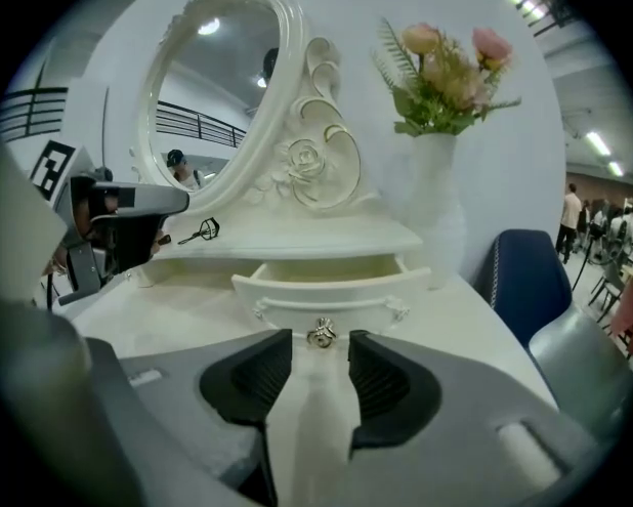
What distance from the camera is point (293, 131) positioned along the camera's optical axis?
20.7 centimetres

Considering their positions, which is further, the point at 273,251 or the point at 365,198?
the point at 365,198

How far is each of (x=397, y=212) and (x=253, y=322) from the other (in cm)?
26.5

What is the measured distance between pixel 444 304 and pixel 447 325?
3.3 cm

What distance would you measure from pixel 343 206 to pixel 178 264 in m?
0.437

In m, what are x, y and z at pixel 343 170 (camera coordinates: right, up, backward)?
(0.041, 0.127, -0.217)

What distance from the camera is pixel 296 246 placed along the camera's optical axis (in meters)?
0.149

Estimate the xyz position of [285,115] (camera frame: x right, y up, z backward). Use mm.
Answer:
(-50, 216, -191)

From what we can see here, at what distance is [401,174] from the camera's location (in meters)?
0.207

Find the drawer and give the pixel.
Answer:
(329, 285)

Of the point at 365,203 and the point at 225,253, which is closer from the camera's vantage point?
the point at 225,253

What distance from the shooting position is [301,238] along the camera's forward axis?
6.81 inches

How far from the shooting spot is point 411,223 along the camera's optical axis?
0.594 ft

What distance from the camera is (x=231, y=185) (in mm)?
250

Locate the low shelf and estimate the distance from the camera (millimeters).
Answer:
(300,239), 169 millimeters

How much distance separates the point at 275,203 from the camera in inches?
10.28

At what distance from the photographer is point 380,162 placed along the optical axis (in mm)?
206

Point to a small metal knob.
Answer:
[321,334]

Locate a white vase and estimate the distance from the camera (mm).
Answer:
(437, 210), 151 mm

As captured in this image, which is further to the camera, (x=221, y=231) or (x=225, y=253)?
(x=221, y=231)

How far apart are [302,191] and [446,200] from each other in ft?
0.670
